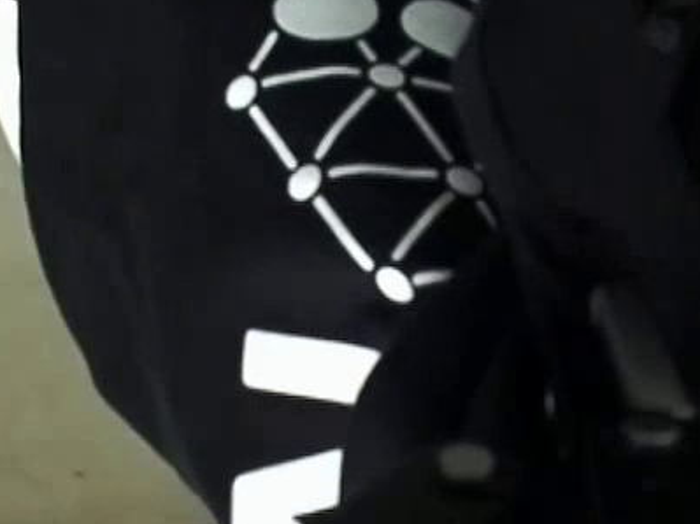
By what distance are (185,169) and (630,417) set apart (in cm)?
12.5

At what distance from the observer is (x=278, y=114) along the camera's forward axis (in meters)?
0.231

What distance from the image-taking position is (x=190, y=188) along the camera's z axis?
0.236 metres

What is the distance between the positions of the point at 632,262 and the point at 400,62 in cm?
7.8

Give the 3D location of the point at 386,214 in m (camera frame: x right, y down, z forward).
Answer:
(0.006, -0.008, 0.221)

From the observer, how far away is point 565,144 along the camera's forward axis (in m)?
0.166

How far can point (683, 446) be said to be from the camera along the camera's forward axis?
124mm

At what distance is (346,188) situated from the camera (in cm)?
22.4

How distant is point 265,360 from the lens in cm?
22.9

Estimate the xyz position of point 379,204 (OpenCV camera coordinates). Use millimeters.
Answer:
(5, -10, 222)

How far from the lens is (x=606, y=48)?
6.40 inches

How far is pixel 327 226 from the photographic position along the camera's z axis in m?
0.224

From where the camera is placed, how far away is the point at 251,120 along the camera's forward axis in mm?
232

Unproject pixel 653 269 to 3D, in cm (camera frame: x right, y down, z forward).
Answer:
(3.9, 0.1, 16.2)
